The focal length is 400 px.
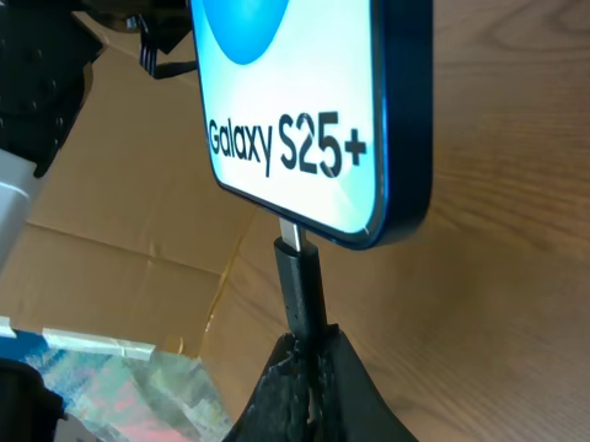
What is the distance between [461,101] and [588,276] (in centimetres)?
27.2

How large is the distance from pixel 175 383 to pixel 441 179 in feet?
2.577

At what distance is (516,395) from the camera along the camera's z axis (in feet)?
1.103

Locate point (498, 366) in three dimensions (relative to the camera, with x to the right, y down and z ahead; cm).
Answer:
(18.5, 13.2, 35.7)

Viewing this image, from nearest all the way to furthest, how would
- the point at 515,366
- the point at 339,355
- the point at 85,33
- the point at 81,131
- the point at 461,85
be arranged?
the point at 339,355 < the point at 85,33 < the point at 515,366 < the point at 461,85 < the point at 81,131

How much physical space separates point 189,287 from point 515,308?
28.02 inches

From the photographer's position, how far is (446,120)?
513mm

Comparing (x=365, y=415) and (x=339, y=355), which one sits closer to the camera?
(x=365, y=415)

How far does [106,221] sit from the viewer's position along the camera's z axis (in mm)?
820

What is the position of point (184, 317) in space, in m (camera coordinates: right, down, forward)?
(-0.253, 0.223, 0.923)

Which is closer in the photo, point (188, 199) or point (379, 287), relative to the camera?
point (379, 287)

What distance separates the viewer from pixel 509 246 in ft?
1.266

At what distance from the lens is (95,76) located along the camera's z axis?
0.752 meters

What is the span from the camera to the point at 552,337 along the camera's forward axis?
0.328 meters

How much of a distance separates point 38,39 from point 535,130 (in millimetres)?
425

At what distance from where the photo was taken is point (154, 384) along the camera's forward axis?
930 millimetres

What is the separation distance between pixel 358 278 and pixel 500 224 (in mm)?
211

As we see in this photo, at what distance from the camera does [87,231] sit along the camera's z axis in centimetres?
81.1

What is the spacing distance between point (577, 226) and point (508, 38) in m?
0.262

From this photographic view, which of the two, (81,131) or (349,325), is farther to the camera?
(81,131)

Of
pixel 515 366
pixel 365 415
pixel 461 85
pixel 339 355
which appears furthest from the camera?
pixel 461 85

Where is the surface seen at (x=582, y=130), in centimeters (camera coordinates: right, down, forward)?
(26.7, -8.4, 36.2)

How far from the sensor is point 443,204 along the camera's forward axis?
47.3 centimetres
